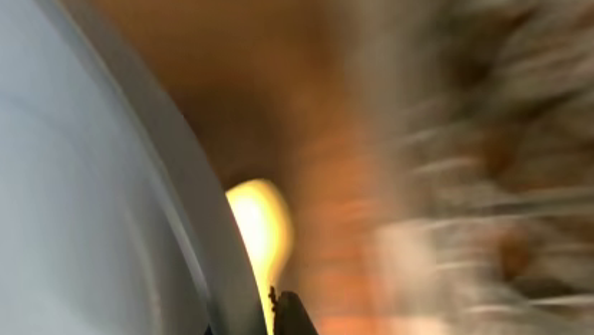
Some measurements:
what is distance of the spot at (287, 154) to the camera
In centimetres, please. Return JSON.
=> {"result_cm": 28.1}
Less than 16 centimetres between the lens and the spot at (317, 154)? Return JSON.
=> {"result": false}
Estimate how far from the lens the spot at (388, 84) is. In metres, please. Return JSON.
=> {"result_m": 0.284}
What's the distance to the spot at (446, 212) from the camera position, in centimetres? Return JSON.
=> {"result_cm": 27.0}
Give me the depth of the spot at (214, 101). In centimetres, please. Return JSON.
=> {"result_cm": 28.7}
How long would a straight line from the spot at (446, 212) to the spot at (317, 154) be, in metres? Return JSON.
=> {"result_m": 0.079}
